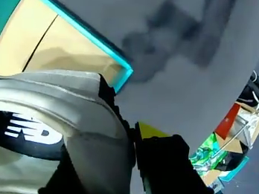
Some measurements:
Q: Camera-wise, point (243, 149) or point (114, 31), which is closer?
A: point (114, 31)
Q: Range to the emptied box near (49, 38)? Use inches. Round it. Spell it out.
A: fourteen inches
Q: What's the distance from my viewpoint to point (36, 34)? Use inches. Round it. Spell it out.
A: thirteen inches
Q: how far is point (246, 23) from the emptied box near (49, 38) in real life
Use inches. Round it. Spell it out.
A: twenty-three inches
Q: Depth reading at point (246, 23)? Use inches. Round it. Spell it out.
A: fourteen inches
